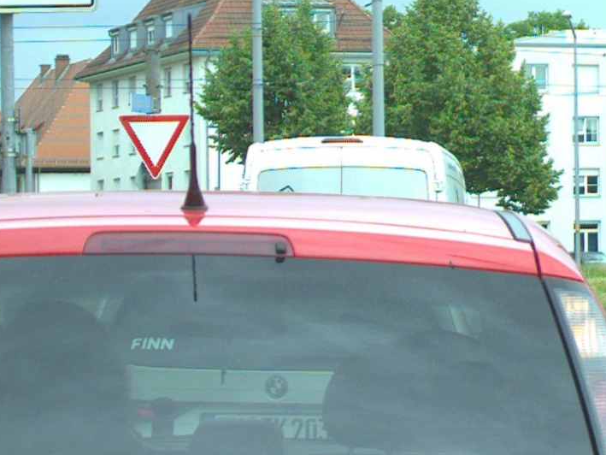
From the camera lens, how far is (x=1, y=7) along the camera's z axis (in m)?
19.1

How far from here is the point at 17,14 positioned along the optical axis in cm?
2325

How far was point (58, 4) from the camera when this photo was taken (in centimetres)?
2329

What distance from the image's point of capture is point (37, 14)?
23.3m

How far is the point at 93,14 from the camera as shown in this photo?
76.7ft

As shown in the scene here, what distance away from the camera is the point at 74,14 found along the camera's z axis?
2333cm
